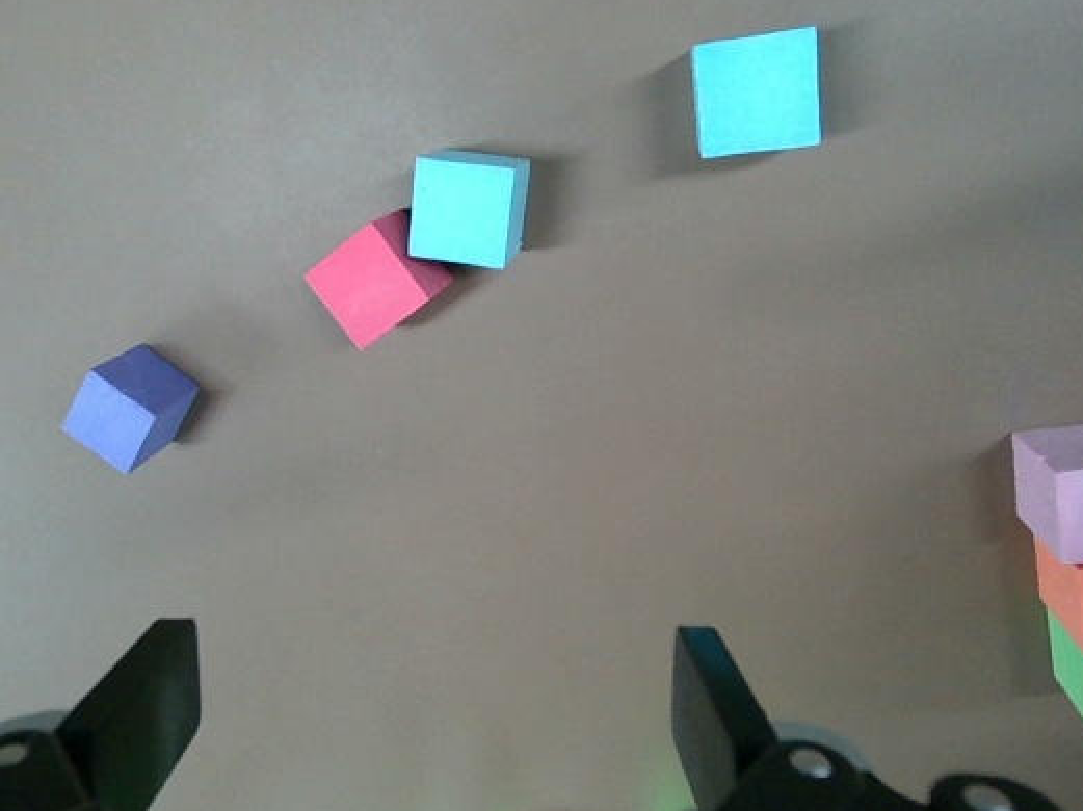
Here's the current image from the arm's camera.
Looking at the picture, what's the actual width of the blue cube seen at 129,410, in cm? 7.6
